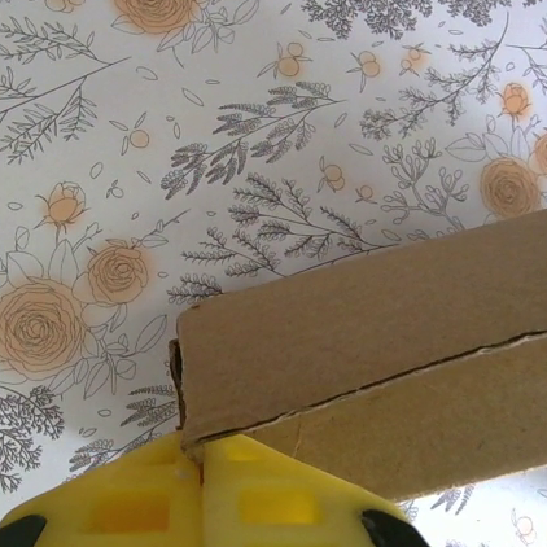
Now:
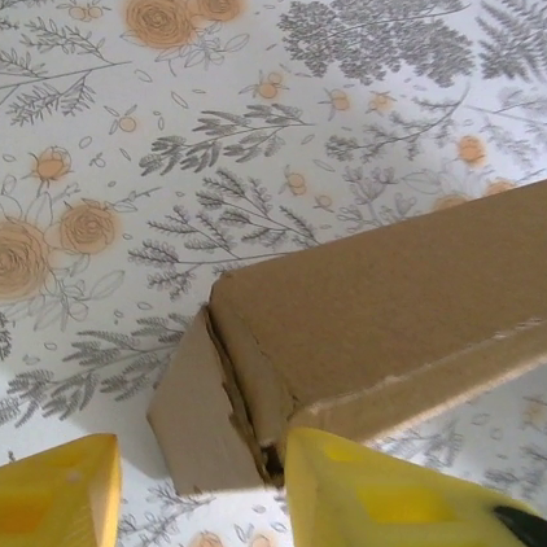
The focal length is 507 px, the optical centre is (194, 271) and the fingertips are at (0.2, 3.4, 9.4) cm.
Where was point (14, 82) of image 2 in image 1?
[1, 108]
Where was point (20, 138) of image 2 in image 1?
[21, 178]
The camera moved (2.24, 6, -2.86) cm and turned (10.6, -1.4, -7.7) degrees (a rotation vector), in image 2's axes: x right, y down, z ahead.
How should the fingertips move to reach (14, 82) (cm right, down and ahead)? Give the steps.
Match in image 1: (1, 108)
Lens distortion: small
Without the rotation = (1, 108) rotated by (-10.6, 1.4, 7.7) degrees = (39, 185)
Parallax in y = 185 - 82 = 103 px
Pixels from centre = 185 - 271 = -86 px
Depth = (focal length × move down - pixels from centre × move ahead) / parallax = (507 × 6 - (-86) × (-2.86)) / 103 = (3042 - 245.96) / 103 = 2796.04 / 103 = 27.1 cm
Right of the camera = (x - centre x) × depth / focal length = (14 - 194) × 27.1 / 507 = -9.6 cm
Down from the camera = (y - centre y) × depth / focal length = (82 - 271) × 27.1 / 507 = -10.1 cm
From the fingertips = (right, down, depth) - fingertips = (-9.6, -10.1, 27.1) - (0.2, 3.4, 9.4) = (-9.8, -13.5, 17.7) cm
Between the fingers? no
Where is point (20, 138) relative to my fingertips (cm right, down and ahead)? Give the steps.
Match in image 1: (21, 178)
Lens distortion: small
Without the rotation = (21, 178) rotated by (-10.6, 1.4, 7.7) degrees = (45, 252)
Parallax in y = 252 - 138 = 114 px
Pixels from centre = 252 - 271 = -19 px
Depth = (focal length × move down - pixels from centre × move ahead) / parallax = (507 × 6 - (-19) × (-2.86)) / 114 = (3042 - 54.34) / 114 = 2987.66 / 114 = 26.2 cm
Right of the camera ≈ -9.1 cm
Down from the camera ≈ -7.0 cm
From the fingertips = (right, down, depth) - fingertips = (-9.1, -7.0, 26.2) - (0.2, 3.4, 9.4) = (-9.3, -10.4, 16.8) cm
Between the fingers? no
